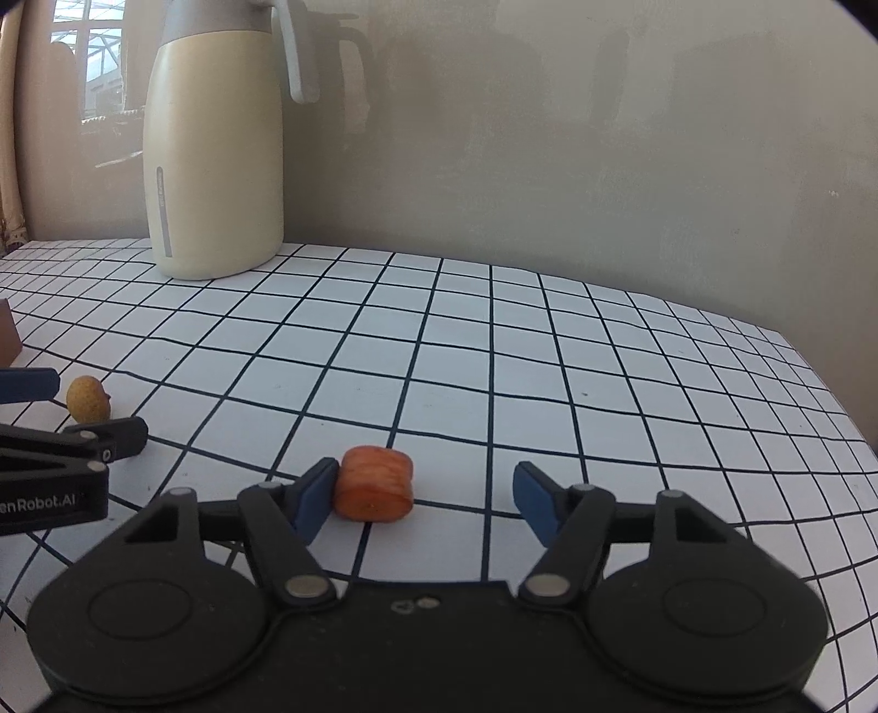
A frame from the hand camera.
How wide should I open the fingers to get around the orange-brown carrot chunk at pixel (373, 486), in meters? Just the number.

0.025

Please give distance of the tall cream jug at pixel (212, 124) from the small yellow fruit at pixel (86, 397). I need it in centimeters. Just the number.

21.9

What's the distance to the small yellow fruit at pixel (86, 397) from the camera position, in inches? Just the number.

6.0

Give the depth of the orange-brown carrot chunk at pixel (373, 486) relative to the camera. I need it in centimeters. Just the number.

12.5

